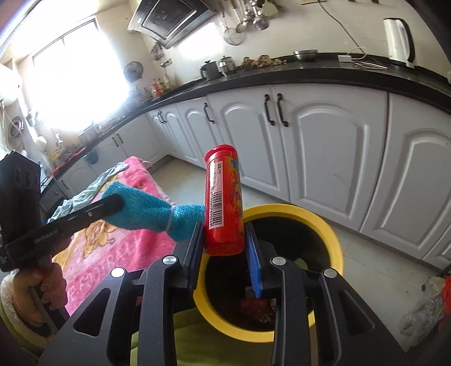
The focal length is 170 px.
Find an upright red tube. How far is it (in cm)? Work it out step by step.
Location: (224, 200)
Edges: (205, 200), (242, 200)
Span in pixels = 242 - 205 = 37 px
Physical span: about 2.7 cm
Distance = focal length * physical span / span in pixels = 170 * 2.7 / 37 = 12.4 cm
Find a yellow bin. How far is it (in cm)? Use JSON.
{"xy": [324, 225], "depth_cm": 27.4}
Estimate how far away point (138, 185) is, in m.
0.53
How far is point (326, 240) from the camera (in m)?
0.26
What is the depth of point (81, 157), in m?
1.33
